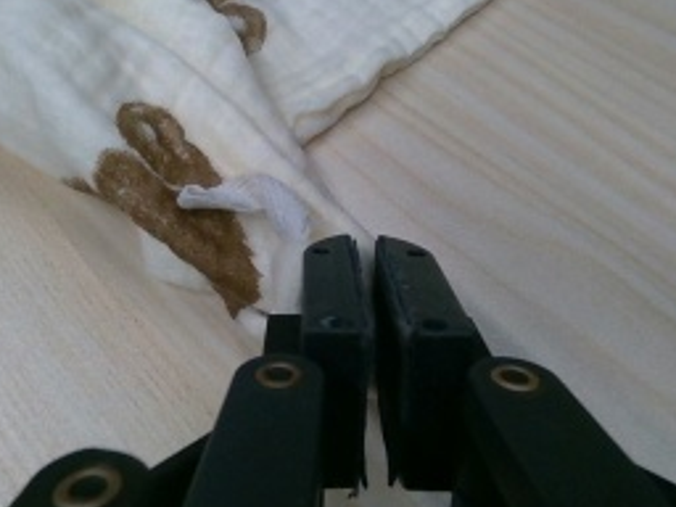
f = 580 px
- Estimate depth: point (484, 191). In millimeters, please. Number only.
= 140
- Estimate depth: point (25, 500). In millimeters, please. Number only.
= 54
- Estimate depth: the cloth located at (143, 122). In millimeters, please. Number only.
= 118
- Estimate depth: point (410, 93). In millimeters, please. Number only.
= 153
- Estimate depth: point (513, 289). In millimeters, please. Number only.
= 129
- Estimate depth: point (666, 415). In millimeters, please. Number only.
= 118
